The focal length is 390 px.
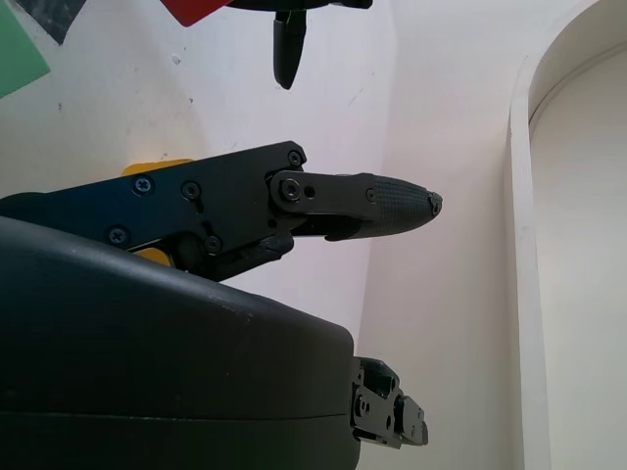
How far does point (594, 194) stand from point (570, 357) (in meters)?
0.374

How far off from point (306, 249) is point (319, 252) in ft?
0.149

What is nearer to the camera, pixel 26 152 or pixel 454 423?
pixel 26 152

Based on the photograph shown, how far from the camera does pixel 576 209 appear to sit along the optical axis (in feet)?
2.775

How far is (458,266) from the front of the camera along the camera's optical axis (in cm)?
85.6

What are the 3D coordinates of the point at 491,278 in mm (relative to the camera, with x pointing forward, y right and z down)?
(824, 364, 91)

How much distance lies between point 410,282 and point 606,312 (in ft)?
1.229

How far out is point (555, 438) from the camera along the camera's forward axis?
2.199ft

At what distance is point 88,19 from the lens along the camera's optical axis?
18.9 cm

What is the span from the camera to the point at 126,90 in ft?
0.695

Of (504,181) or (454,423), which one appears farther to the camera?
(504,181)

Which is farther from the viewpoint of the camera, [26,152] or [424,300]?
[424,300]

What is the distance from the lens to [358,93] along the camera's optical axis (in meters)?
0.622

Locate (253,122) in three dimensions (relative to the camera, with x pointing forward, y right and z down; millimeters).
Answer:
(335, -59, -99)

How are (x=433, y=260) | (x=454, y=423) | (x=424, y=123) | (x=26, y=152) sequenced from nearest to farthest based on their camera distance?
(x=26, y=152)
(x=454, y=423)
(x=433, y=260)
(x=424, y=123)

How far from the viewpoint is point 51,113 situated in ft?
0.570

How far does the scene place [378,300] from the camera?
86.3 centimetres

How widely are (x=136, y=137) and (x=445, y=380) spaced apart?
28.47 inches

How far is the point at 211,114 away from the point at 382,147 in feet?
1.787

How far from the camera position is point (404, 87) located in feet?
3.752

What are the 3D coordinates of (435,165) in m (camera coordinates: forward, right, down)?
(1.008, 0.298, -0.184)

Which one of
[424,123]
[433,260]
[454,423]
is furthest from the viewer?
[424,123]

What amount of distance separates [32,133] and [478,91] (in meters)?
1.126
